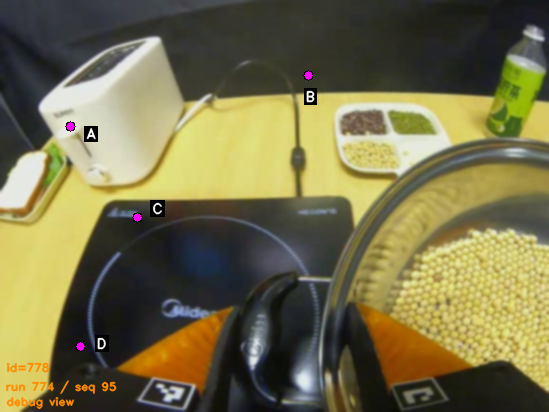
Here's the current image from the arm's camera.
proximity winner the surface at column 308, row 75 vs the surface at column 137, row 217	the surface at column 137, row 217
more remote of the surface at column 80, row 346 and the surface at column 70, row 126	the surface at column 70, row 126
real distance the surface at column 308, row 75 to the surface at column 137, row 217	420 millimeters
